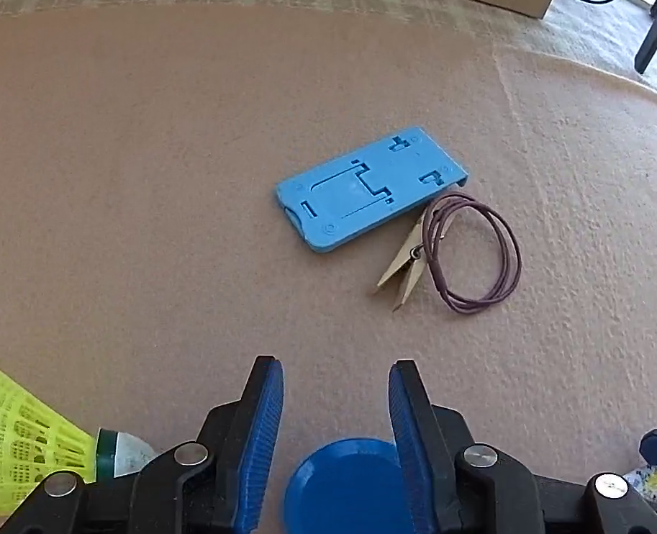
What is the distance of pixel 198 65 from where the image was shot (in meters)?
0.199

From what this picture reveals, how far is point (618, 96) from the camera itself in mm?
268

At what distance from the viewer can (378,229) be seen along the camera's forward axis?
183mm

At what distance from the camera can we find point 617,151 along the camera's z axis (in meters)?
0.241

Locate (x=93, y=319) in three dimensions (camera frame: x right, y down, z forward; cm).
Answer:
(-8.7, 2.0, 14.8)

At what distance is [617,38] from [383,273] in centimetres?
36.5

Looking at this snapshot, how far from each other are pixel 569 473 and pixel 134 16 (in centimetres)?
32.2

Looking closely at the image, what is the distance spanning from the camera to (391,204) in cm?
17.5

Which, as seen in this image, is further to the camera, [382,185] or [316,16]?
[316,16]

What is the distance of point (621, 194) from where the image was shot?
0.743 feet

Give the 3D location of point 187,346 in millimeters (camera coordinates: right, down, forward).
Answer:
(-50, 29, 152)

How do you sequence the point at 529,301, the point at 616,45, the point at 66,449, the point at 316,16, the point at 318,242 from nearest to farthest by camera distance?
1. the point at 66,449
2. the point at 318,242
3. the point at 529,301
4. the point at 316,16
5. the point at 616,45

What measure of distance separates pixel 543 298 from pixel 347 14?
192 millimetres

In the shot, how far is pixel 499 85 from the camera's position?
0.236m

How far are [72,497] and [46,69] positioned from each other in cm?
21.5

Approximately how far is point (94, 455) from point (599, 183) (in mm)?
279

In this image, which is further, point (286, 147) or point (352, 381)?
point (286, 147)

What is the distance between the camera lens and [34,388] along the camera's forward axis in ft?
0.437

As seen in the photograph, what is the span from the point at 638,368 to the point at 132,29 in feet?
1.074

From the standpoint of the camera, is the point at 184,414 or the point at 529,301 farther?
the point at 529,301

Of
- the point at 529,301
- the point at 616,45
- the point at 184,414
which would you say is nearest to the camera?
the point at 184,414

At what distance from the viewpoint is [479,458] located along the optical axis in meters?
0.076

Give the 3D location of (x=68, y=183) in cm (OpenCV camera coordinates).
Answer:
(-11.1, -3.5, 16.4)
